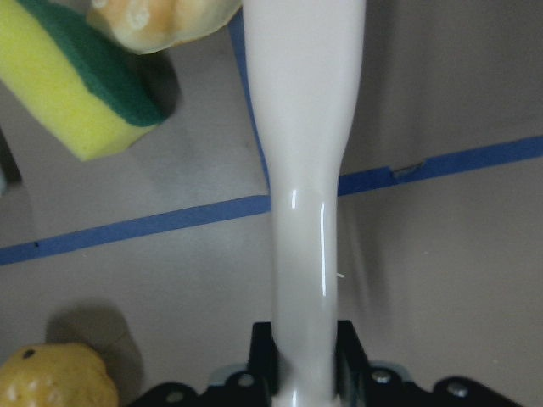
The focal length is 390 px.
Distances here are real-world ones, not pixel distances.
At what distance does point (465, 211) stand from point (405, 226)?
2.9 centimetres

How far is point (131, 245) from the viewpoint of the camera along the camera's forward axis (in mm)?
209

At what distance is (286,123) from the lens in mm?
123

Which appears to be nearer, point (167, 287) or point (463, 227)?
point (463, 227)

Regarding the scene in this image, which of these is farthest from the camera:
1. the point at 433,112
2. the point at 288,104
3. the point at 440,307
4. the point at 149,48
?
the point at 440,307

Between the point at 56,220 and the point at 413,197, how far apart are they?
0.606 ft

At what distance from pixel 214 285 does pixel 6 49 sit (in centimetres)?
13.8

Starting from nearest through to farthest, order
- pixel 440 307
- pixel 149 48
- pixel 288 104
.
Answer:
pixel 288 104 < pixel 149 48 < pixel 440 307

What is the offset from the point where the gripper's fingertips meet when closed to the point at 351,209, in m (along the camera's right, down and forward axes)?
(0.026, -0.056, 0.032)

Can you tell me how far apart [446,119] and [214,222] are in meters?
0.121

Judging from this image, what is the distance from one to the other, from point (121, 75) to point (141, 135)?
2.7 centimetres

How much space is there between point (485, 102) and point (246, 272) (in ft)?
0.458

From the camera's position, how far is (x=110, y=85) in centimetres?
15.6

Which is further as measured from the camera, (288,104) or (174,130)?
(174,130)

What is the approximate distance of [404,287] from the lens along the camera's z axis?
0.200 meters

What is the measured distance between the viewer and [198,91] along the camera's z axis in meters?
0.183

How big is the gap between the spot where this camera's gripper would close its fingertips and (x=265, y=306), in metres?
0.054

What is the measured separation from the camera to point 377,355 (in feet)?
0.699

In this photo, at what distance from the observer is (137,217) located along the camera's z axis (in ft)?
0.669

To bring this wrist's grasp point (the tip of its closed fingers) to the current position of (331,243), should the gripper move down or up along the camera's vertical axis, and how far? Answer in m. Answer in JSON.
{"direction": "up", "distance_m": 0.046}

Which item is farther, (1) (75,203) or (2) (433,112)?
(1) (75,203)

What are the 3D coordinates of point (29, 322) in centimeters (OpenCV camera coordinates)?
(-14.6, 7.2, 23.0)

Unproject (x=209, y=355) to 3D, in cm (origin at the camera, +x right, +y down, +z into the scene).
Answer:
(-3.8, 8.8, 22.4)

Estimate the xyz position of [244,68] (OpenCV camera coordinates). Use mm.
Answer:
(-14, -60, 178)

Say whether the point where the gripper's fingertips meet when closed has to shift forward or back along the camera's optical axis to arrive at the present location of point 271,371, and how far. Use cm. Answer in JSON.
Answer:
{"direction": "back", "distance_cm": 3.3}

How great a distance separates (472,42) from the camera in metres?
0.167

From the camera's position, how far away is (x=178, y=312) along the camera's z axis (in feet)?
0.714
